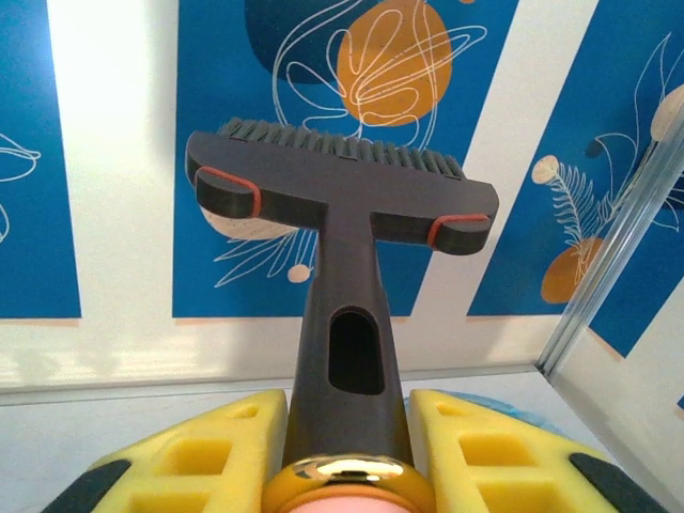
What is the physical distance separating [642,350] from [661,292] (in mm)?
115

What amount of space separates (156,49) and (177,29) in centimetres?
3.3

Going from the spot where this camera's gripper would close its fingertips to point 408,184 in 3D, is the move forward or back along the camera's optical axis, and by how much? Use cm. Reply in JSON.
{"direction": "forward", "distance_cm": 9.2}

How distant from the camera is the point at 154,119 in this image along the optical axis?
0.503 metres

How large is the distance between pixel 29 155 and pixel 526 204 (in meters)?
0.727

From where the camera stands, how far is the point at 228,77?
50.1cm

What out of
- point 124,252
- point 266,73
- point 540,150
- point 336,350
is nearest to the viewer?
point 336,350

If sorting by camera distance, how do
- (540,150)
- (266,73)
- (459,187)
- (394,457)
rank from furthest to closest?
(540,150) > (266,73) > (459,187) > (394,457)

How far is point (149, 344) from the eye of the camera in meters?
0.665

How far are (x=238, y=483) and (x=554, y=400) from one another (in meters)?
0.957

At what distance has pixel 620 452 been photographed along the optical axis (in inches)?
30.77

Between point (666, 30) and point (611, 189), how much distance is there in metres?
0.257

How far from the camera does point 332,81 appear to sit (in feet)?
1.763

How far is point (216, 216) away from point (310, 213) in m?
0.458

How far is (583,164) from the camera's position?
28.22 inches

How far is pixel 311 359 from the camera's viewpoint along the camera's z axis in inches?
3.53

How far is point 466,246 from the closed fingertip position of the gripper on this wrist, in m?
0.098

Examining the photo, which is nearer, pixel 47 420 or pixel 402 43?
pixel 402 43

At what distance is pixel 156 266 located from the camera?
0.601m

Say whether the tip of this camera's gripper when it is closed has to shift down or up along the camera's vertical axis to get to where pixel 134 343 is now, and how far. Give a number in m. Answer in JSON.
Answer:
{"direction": "down", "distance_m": 0.103}

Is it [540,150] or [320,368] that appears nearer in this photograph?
[320,368]

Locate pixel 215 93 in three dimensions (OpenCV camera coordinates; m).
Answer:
(-0.154, -0.197, 0.507)

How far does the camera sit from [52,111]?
47.1cm

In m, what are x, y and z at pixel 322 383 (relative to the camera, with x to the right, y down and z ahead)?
(-0.004, 0.025, 0.083)

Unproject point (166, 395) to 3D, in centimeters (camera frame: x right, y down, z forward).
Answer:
(-28.7, 22.8, 68.0)

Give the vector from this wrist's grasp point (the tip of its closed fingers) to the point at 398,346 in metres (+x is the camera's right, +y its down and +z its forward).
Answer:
(0.106, 0.142, 0.725)

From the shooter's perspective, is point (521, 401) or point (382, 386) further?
point (521, 401)
